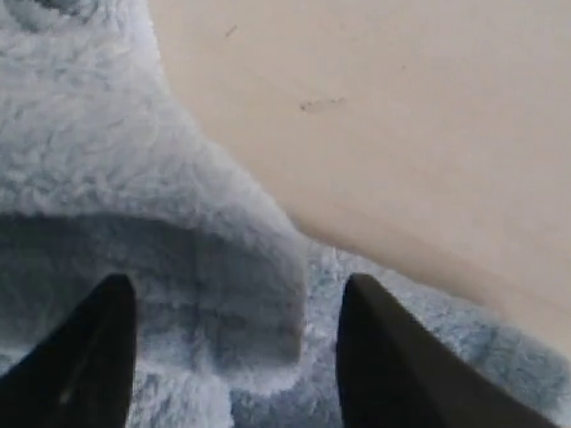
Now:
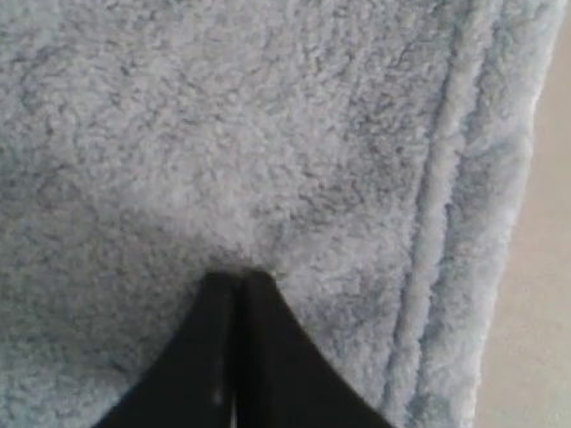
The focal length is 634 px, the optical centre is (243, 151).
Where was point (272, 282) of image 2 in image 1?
on the gripper
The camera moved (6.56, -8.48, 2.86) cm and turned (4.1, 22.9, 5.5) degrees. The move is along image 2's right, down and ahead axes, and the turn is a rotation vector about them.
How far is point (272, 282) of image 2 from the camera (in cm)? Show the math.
In image 1: it moves with the camera, so can't triangulate
Estimated depth ≈ 11.4 cm
